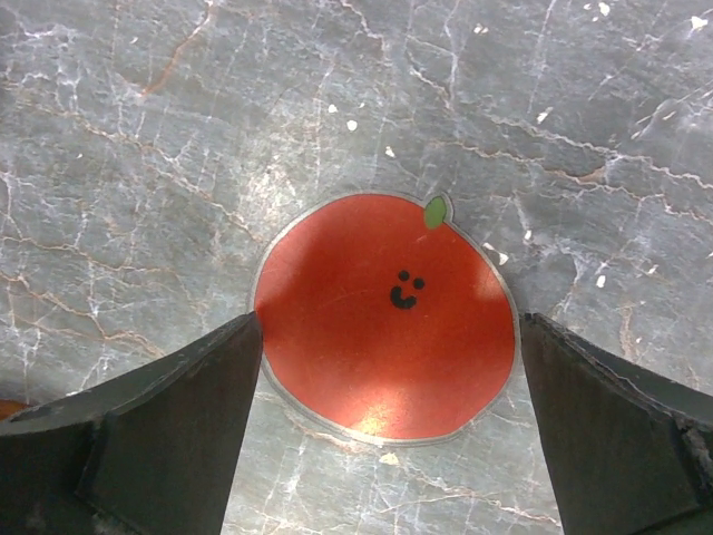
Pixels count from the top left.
Question: Which object lies further away from the lens, pixel (651, 181) or pixel (49, 226)?
Answer: pixel (49, 226)

Question: How far away does pixel (167, 319) sit from the point where this was shot?
Answer: 16.3 centimetres

Question: So how far away from us is pixel (310, 313) in this picture?
Answer: 15.3 centimetres

Question: What's the depth to pixel (677, 367)?
Answer: 14.6 centimetres

Question: distance from camera to pixel (539, 258)?
Answer: 14.4 centimetres

Question: Does pixel (597, 235) fall at a range of less than 7 centimetres from the camera? Return a boolean.
Answer: false

